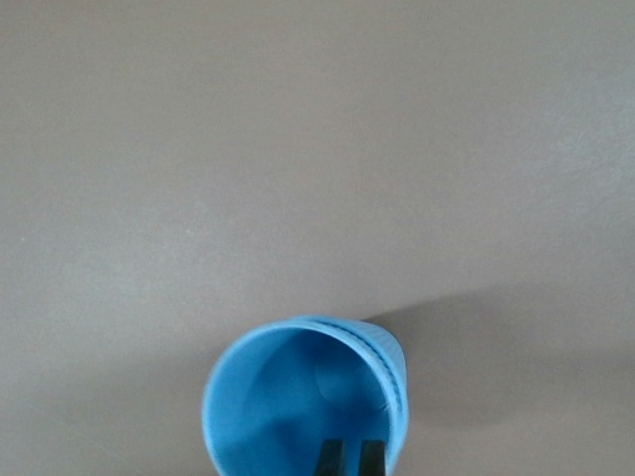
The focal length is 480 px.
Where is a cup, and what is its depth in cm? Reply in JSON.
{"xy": [302, 381], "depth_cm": 28.1}
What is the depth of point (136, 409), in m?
0.357
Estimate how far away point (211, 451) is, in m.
0.193
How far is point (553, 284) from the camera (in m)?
0.294
